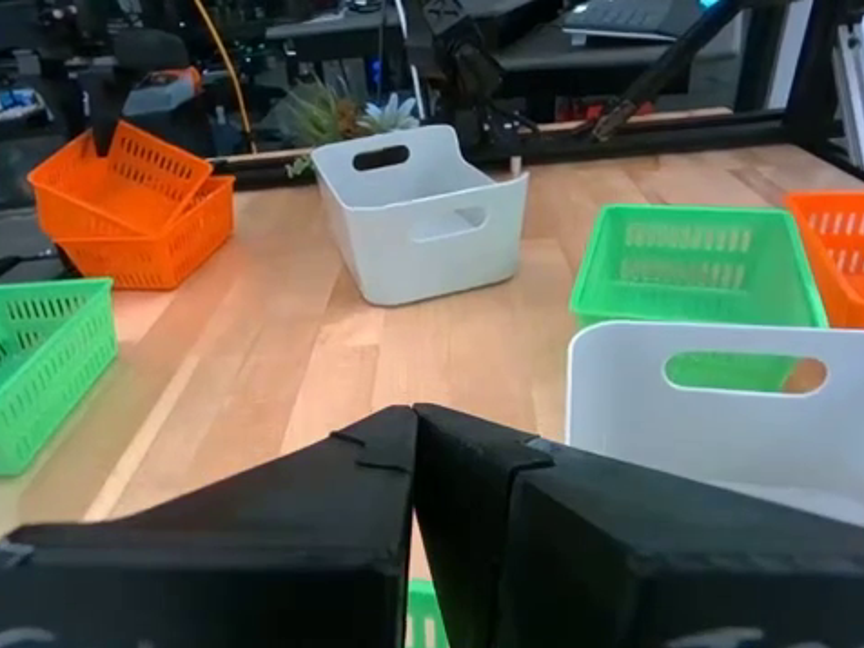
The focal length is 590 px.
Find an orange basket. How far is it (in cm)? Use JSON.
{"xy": [113, 196], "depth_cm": 58.1}
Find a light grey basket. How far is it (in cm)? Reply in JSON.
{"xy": [423, 216], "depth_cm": 41.6}
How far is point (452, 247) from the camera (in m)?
0.438
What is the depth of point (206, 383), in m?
0.403
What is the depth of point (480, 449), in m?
0.071
